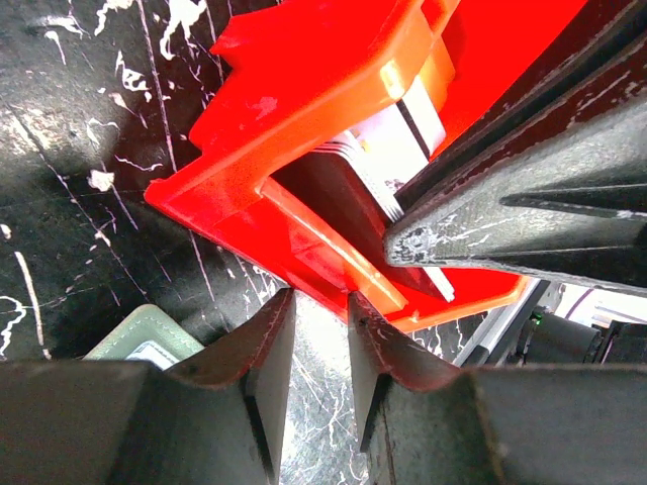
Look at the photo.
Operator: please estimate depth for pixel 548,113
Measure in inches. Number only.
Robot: 3.3
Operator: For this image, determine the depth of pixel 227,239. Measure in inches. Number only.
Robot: 4.5
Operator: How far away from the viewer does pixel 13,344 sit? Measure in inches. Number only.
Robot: 4.3
